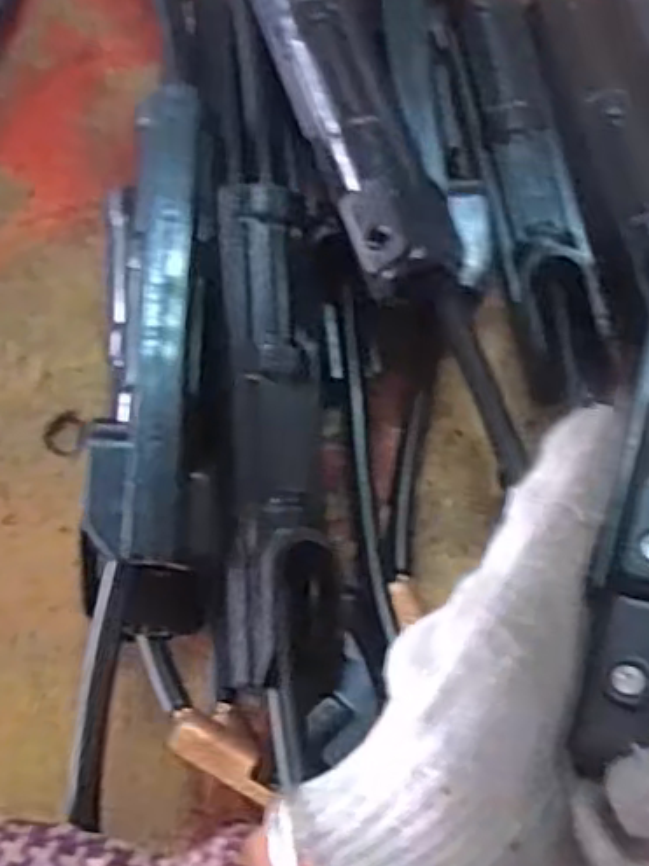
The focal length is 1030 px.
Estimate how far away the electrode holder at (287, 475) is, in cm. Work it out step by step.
Endpoints: (263, 184), (267, 687)
True span ≈ 15.6 cm
Span in the image = √((267 − 263)² + (687 − 184)²) = 503 px
Distance from the camera = focal length × true span / span in the image = 1030 × 15.6 / 503 = 31.9 cm
